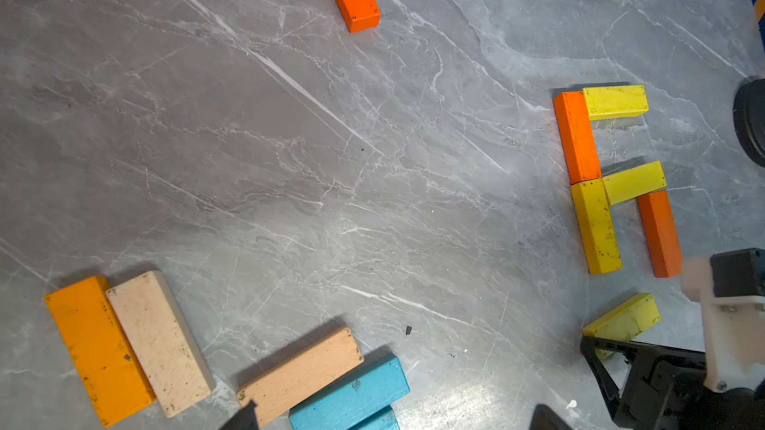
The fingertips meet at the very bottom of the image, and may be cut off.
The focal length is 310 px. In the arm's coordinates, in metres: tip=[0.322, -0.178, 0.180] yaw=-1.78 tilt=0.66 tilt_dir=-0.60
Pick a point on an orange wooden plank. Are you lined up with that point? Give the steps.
Orange wooden plank: at (115, 382)
Spot straight below the gripper: (342, 345)
Gap right in the picture ~ -0.143 m
Gap up in the picture ~ -0.015 m
Picture right, in the arm's axes = (cos(yaw), sin(yaw)) = (cos(-1.78), sin(-1.78)) = (-0.208, -0.978)
Picture up, in the arm's axes = (-sin(yaw), cos(yaw)) = (0.978, -0.208)
Move = gap right * picture right + gap up * picture up = -0.143 * (-0.208, -0.978) + (-0.015) * (0.978, -0.208) = (0.015, 0.143) m
New position = tip + move = (0.322, -0.178) + (0.015, 0.143) = (0.337, -0.035) m
Length of the move = sqrt(0.015**2 + 0.143**2) = 0.144 m
Lined up (within 0.02 m)? 0.144 >= 0.02, so no
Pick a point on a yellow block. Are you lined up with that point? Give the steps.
Yellow block: at (589, 195)
Spot straight below the gripper: (342, 345)
Gap right in the picture ~ 0.250 m
Gap up in the picture ~ 0.129 m
Picture right, in the arm's axes = (cos(yaw), sin(yaw)) = (cos(-1.78), sin(-1.78)) = (-0.208, -0.978)
Picture up, in the arm's axes = (-sin(yaw), cos(yaw)) = (0.978, -0.208)
Move = gap right * picture right + gap up * picture up = 0.250 * (-0.208, -0.978) + 0.129 * (0.978, -0.208) = (0.074, -0.271) m
New position = tip + move = (0.322, -0.178) + (0.074, -0.271) = (0.396, -0.449) m
Length of the move = sqrt(0.074**2 + (-0.271)**2) = 0.281 m
Lined up (within 0.02 m)? 0.281 >= 0.02, so no
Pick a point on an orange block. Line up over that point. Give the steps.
Orange block: at (571, 110)
Spot straight below the gripper: (342, 345)
Gap right in the picture ~ 0.233 m
Gap up in the picture ~ 0.213 m
Picture right, in the arm's axes = (cos(yaw), sin(yaw)) = (cos(-1.78), sin(-1.78)) = (-0.208, -0.978)
Picture up, in the arm's axes = (-sin(yaw), cos(yaw)) = (0.978, -0.208)
Move = gap right * picture right + gap up * picture up = 0.233 * (-0.208, -0.978) + 0.213 * (0.978, -0.208) = (0.160, -0.272) m
New position = tip + move = (0.322, -0.178) + (0.160, -0.272) = (0.482, -0.450) m
Length of the move = sqrt(0.160**2 + (-0.272)**2) = 0.316 m
Lined up before moving (within 0.02 m)? 0.316 >= 0.02, so no
